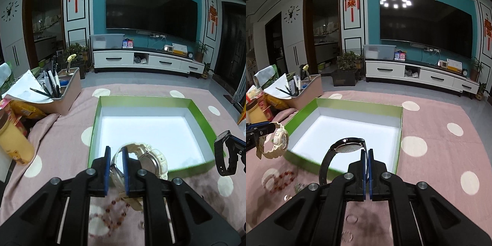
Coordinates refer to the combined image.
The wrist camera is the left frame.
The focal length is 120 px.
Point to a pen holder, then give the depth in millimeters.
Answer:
[62,90], 333 millimeters

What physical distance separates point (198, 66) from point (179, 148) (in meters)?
2.205

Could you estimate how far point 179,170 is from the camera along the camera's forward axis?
15.9cm

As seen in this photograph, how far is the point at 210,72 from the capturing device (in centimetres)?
199.8

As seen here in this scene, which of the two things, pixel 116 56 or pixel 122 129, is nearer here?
pixel 122 129

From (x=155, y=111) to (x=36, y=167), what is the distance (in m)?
0.358

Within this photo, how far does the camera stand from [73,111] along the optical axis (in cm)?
35.7

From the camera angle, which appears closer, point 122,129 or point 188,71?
point 122,129

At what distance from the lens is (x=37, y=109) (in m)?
0.284

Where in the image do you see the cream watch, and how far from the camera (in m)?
(146, 161), 0.119 m

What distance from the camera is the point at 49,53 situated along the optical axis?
2417 millimetres

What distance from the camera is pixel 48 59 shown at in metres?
2.408

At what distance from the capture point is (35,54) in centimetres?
163.3

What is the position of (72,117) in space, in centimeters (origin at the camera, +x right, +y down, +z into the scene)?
(-15.7, -1.6, 33.6)

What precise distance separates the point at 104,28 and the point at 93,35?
1.184 ft

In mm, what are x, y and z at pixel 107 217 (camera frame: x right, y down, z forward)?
(-24, 171, 157)

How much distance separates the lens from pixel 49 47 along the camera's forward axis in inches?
90.07

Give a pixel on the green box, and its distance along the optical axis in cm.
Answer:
(153, 98), 30.4 cm

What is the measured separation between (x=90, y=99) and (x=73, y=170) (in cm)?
26.5

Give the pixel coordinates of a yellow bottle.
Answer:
[11, 140]

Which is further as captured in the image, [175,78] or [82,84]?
[175,78]
